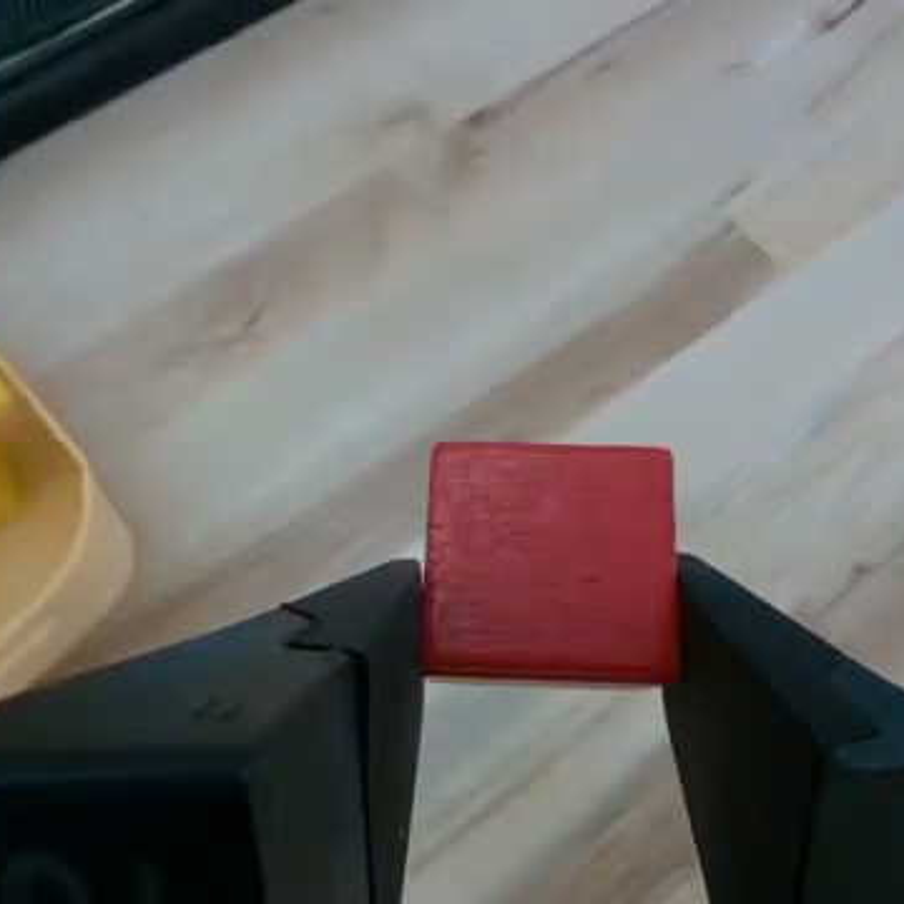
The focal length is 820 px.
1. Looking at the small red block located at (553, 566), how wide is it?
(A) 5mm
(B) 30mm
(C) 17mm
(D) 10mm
B
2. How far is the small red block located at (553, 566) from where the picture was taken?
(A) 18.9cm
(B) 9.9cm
B
